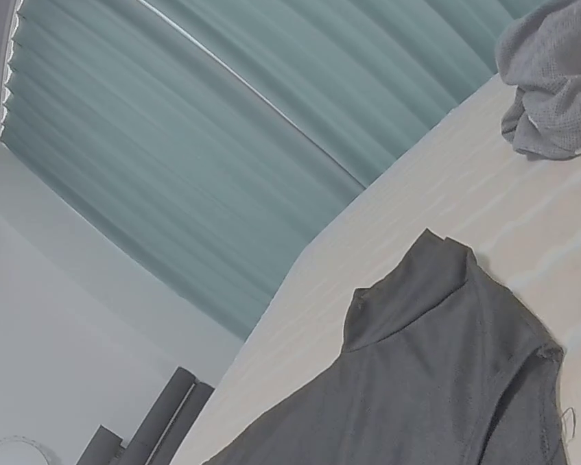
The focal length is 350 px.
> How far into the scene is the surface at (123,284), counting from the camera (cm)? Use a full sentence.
The surface at (123,284) is at a depth of 254.4 cm.
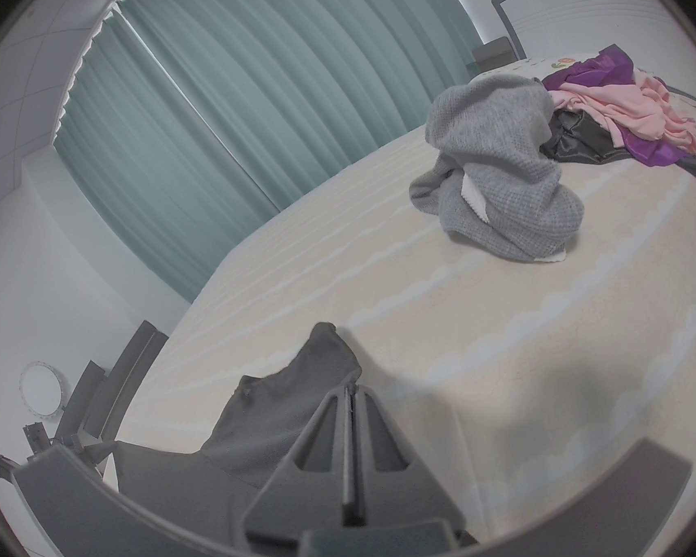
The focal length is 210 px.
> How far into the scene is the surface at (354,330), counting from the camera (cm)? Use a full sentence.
The surface at (354,330) is at a depth of 19.0 cm.
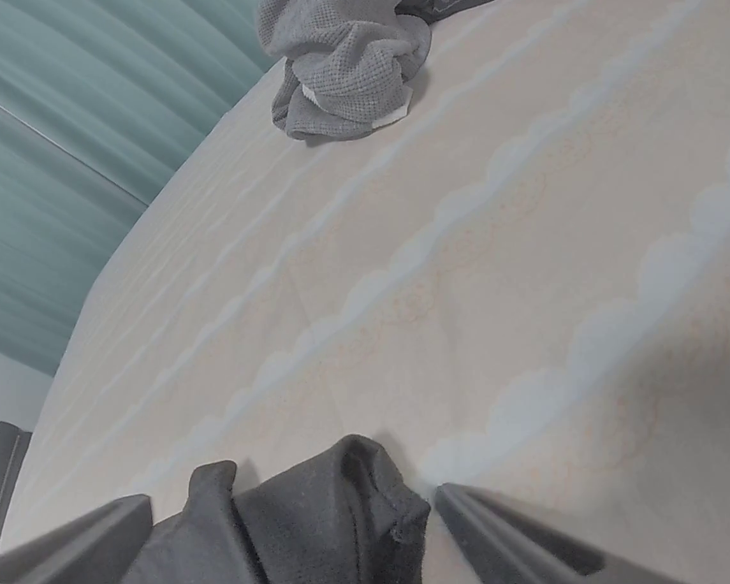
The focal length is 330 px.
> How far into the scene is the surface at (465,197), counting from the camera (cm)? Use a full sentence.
The surface at (465,197) is at a depth of 14.2 cm.
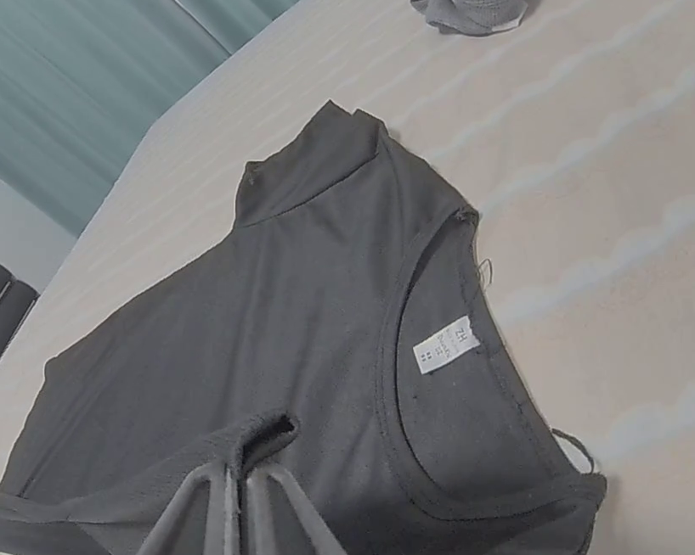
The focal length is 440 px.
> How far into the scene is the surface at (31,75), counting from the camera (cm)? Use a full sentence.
The surface at (31,75) is at a depth of 162.6 cm.
